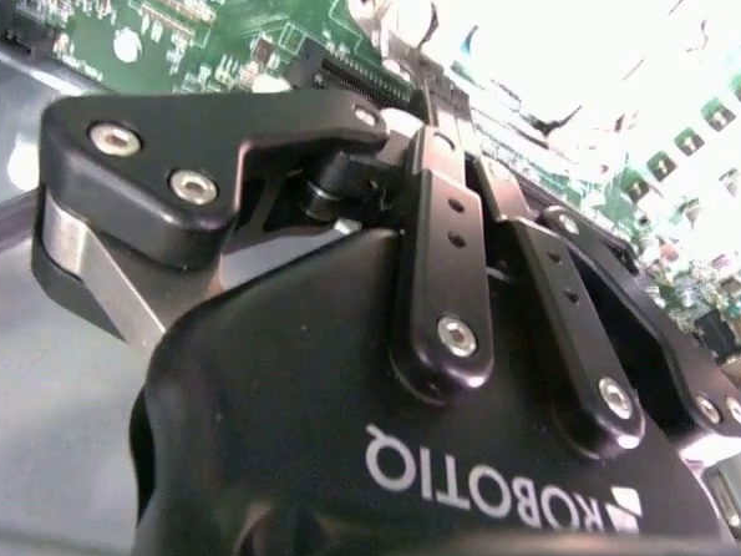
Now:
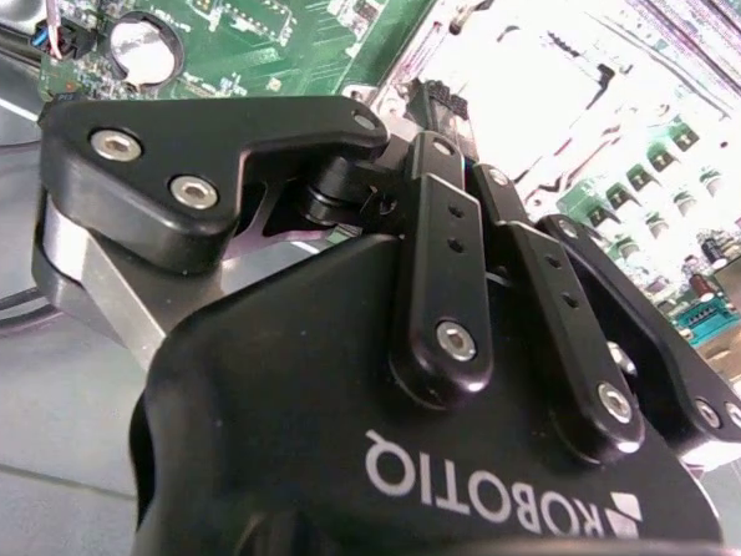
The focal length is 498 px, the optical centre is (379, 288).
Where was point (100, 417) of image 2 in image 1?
[1, 418]
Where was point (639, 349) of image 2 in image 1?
on the gripper
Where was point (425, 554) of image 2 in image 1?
on the gripper
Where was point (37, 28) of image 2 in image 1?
out of view
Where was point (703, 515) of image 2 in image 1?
on the gripper
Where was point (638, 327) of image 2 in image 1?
on the gripper
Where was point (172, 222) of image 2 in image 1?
moved
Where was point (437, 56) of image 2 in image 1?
out of view
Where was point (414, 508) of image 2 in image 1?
on the gripper
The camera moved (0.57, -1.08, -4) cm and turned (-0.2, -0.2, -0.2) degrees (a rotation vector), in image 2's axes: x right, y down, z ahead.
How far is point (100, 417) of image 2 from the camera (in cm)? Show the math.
Match in image 1: (1, 418)
Lens distortion: small
Without the rotation = (1, 418) rotated by (0.2, 0.2, 0.2) degrees = (4, 414)
Shift in x = 4 - 100 = -96 px
Pixels from centre = 4 - 379 = -375 px
Depth = (focal length * move right - pixels from centre * move ahead) / shift = (498 * 0.57 - (-375) * (-4)) / (-96) = (283.86 - 1500) / (-96) = -1216.14 / (-96) = 12.7 cm
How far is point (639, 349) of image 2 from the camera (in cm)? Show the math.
Match in image 1: it moves with the camera, so can't triangulate
Depth by eye: about 9.6 cm
